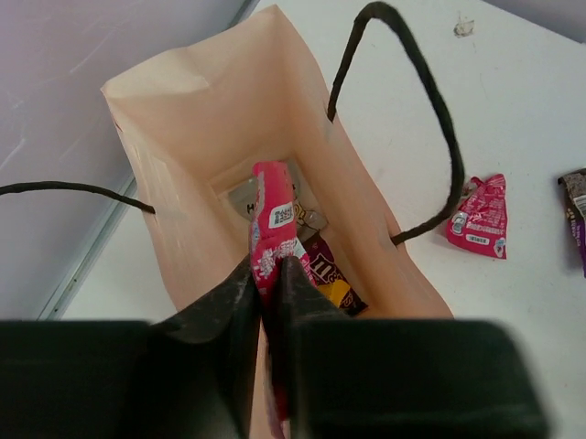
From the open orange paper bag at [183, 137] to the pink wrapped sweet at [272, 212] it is 155 mm.
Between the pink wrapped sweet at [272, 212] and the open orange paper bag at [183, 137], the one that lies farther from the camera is the open orange paper bag.
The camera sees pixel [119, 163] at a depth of 471 mm.
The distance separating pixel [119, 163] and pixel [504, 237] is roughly 495 mm.
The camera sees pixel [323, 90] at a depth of 190 mm.
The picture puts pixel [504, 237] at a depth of 433 mm.
